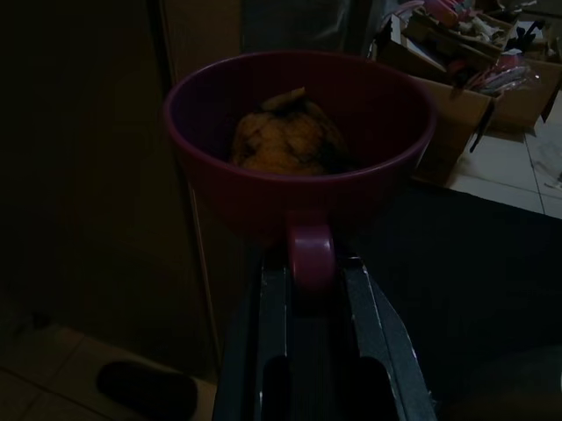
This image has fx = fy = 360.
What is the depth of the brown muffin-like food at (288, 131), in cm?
15.2
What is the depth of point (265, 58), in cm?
15.8
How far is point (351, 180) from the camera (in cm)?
9.0
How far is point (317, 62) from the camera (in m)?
0.160
